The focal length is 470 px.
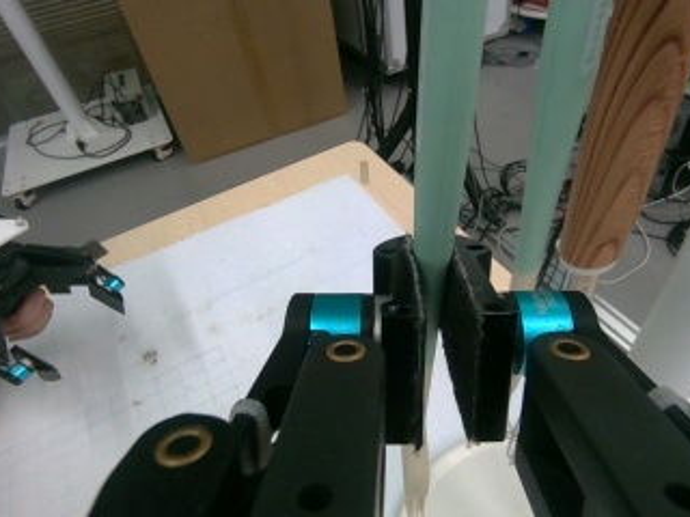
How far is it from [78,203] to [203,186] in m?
0.504

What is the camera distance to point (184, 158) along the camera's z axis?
6.780ft

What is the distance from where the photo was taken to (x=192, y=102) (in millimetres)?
1875

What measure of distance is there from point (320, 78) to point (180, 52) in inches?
21.94

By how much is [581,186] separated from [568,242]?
21 mm

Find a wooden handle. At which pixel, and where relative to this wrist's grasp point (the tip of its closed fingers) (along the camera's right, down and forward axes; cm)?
[630, 119], offset (5.2, -4.0, -0.4)

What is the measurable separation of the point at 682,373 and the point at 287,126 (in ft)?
6.833

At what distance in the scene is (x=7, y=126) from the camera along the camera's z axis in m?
2.355

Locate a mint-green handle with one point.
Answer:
[451, 119]

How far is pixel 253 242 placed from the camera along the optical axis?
0.643 metres

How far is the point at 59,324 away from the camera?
594 millimetres

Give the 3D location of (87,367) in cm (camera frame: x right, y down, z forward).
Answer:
(-28.4, 12.1, 54.0)

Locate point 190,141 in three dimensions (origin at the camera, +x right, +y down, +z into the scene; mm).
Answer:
(-627, -482, 1969)

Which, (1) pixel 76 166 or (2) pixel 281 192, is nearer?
(2) pixel 281 192

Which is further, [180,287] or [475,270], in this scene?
[180,287]

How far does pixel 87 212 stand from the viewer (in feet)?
6.194

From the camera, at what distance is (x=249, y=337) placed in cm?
53.3

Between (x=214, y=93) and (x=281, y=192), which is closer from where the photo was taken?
(x=281, y=192)

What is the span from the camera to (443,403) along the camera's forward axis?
438 mm
